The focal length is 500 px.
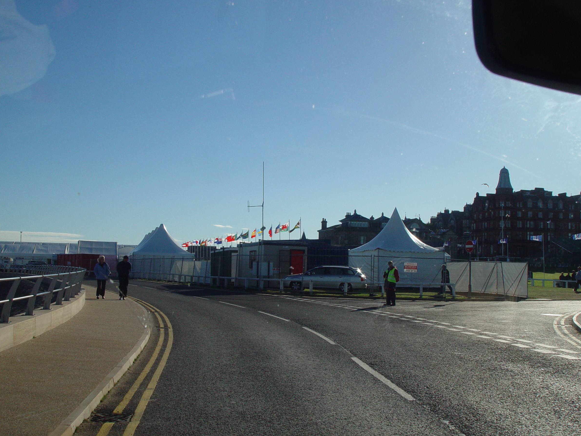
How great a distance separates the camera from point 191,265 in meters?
41.0

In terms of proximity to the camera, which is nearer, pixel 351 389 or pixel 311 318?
pixel 351 389

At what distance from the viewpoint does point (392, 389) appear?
268 inches

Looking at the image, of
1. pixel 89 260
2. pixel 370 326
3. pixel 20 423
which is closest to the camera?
pixel 20 423

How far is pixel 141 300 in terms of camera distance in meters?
22.6

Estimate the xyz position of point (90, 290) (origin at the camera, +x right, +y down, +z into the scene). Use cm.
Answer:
(-1121, 408, 2783)

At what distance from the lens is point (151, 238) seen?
5328cm

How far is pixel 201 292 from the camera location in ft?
95.2

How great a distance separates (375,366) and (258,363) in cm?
200

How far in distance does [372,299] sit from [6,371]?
64.0 ft

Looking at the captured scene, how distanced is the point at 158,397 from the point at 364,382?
289cm

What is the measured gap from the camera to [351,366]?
8.38 meters

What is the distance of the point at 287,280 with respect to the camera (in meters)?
30.1

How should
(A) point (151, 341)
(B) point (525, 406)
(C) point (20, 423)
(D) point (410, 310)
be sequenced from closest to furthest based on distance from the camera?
(C) point (20, 423) → (B) point (525, 406) → (A) point (151, 341) → (D) point (410, 310)

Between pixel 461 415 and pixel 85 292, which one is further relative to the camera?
pixel 85 292

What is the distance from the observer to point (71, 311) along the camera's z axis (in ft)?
47.2

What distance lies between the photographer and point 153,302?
21.9 metres

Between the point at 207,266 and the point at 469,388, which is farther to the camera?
the point at 207,266

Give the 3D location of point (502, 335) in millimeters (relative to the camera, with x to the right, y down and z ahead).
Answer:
(5312, 2949, 12427)

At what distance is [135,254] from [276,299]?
32620mm

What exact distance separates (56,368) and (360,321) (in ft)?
30.9

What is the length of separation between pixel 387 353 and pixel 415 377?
203cm

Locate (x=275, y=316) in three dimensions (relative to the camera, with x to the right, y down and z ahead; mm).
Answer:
(-497, 3222, 16173)
